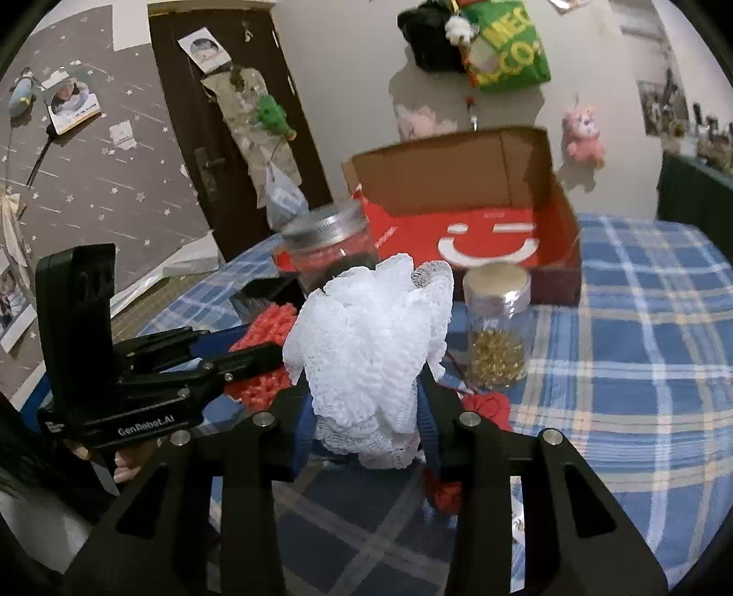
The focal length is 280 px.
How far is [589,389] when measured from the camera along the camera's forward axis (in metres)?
0.132

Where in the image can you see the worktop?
(642, 367)

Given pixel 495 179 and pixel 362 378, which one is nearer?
pixel 362 378

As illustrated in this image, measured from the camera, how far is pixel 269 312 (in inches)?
7.40

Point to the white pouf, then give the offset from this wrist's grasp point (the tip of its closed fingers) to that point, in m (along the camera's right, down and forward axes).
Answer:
[371,349], offset (0.002, -0.016, -0.026)

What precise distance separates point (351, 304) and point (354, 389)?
3.4 centimetres

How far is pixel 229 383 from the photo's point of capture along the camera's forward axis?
0.454 ft

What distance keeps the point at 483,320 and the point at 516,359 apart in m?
0.039

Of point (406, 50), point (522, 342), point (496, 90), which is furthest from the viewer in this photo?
point (406, 50)

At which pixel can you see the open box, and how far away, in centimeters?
(481, 216), 41.5 centimeters

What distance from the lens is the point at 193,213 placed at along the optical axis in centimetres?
95.4

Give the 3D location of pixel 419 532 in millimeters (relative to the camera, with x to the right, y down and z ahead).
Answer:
(28, 123, 104)

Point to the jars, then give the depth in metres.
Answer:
[497,326], 0.143 metres

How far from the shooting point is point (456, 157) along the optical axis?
408 mm

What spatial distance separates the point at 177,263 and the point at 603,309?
117.9cm

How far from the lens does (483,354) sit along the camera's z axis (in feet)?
0.527

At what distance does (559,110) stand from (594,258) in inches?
40.63

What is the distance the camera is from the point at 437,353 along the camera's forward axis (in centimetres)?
12.3

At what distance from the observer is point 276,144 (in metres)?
1.244

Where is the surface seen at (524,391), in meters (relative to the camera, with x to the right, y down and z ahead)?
(0.105, 0.065, 0.156)

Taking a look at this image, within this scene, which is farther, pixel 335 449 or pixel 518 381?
pixel 518 381
